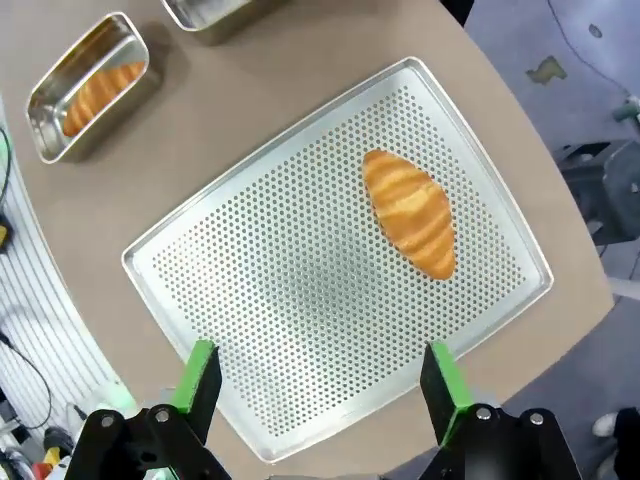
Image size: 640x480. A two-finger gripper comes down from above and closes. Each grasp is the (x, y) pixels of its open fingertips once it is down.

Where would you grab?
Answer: [[373, 233], [451, 192]]

